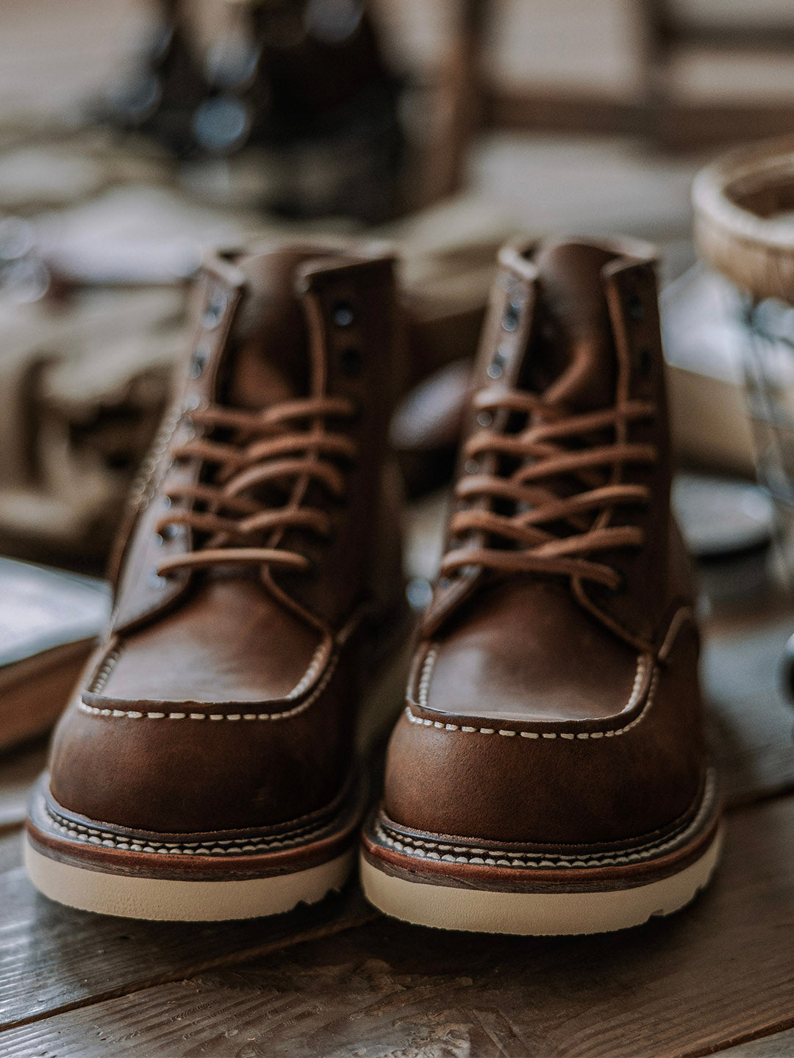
Q1. By what amount is the pair of leather boots seen at (x=328, y=622) deeper than the cream rubber sole seen at (x=536, y=904)?
A. 0.146 meters
B. 0.078 meters
A1. B

Q2. From this vantage point, how far off is the leather midsole seen at (x=538, y=862)?
A. 0.502 meters
B. 1.612 meters
C. 0.899 meters
D. 2.888 meters
A2. A

Q3. Is the distance from the camera to the surface at (x=767, y=807) smaller than the distance from the camera to the surface at (x=546, y=860)?
A. No
B. Yes
A3. A

Q4. Please verify whether the lens is less than 0.9 meters from the moc toe boot seen at (x=557, y=632).
A. Yes
B. No
A4. A

Q5. Compute the norm of the vector from the cream rubber sole seen at (x=536, y=904) to the pair of leather boots seen at (x=328, y=622).
A. 0.131 meters
B. 0.067 meters
A5. A

